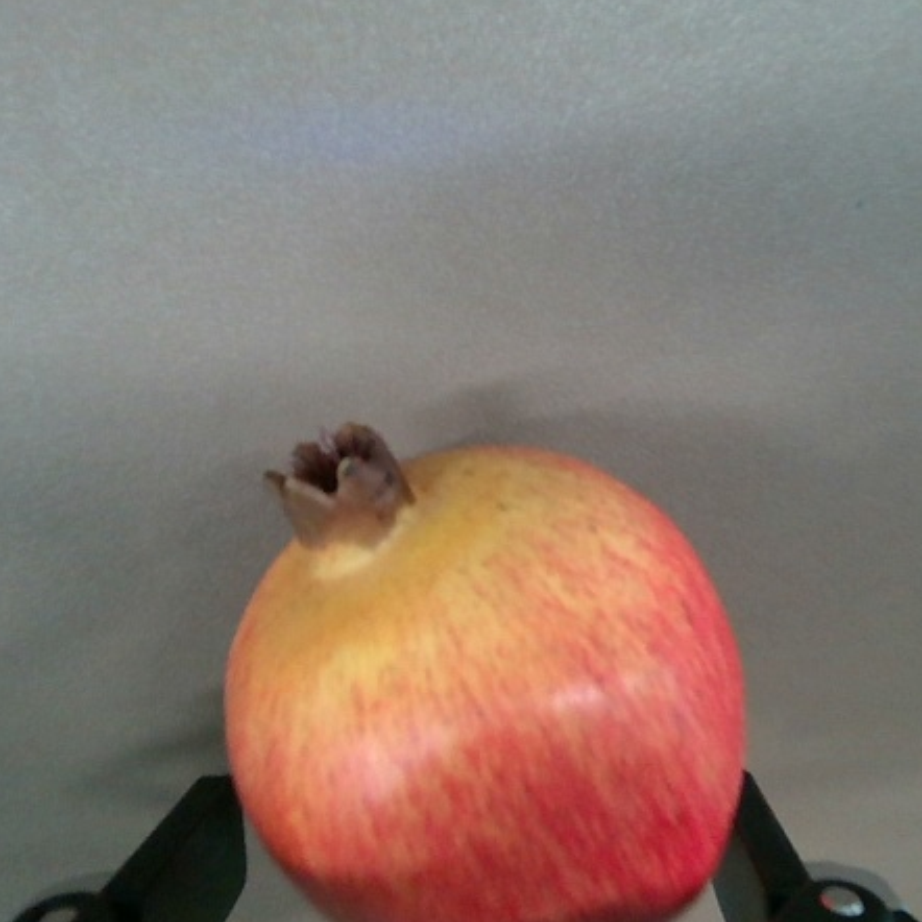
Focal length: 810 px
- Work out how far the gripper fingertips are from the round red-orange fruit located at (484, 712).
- Around 84 mm to the round red-orange fruit located at (484, 712).
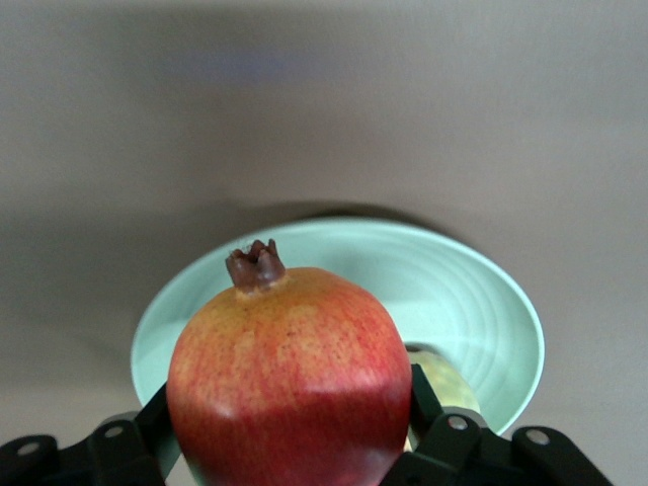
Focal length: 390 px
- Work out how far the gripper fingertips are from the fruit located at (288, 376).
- Around 67 mm to the fruit located at (288, 376).
